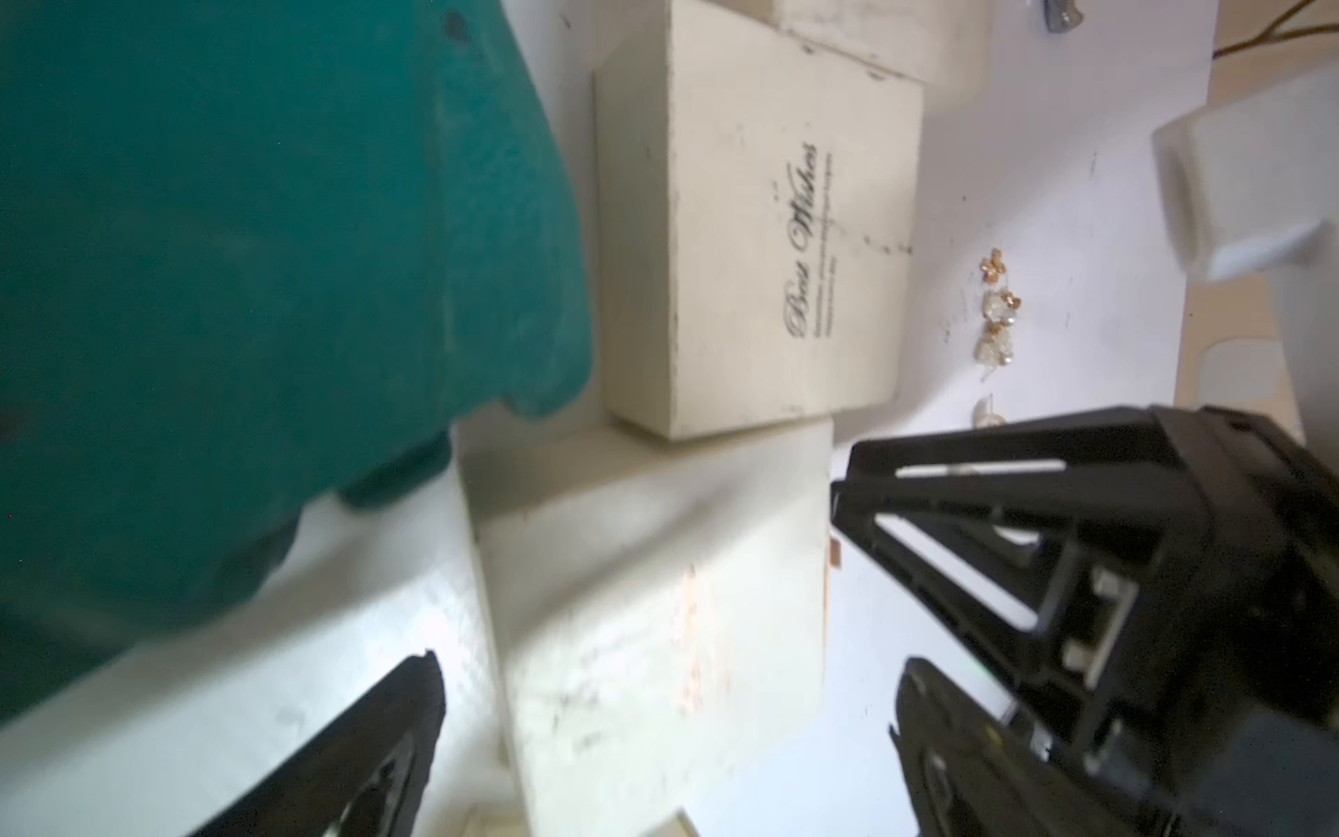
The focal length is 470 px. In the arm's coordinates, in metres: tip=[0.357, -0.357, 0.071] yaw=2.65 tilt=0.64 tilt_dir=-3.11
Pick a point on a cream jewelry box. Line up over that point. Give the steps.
Cream jewelry box: at (653, 615)
Where the gripper would land: (638, 647)
Gap right in the picture ~ 0.004 m
Gap up in the picture ~ 0.005 m
Picture right, in the arm's axes = (cos(yaw), sin(yaw)) = (cos(2.65), sin(2.65)) = (-0.882, 0.472)
Picture up, in the arm's axes = (-sin(yaw), cos(yaw)) = (-0.472, -0.882)
Move = gap right * picture right + gap up * picture up = 0.004 * (-0.882, 0.472) + 0.005 * (-0.472, -0.882) = (-0.006, -0.003) m
New position = tip + move = (0.357, -0.357) + (-0.006, -0.003) = (0.351, -0.360) m
Length of the move = sqrt((-0.006)**2 + (-0.003)**2) = 0.007 m
Lined up already (within 0.02 m)? 0.007 < 0.02, so yes
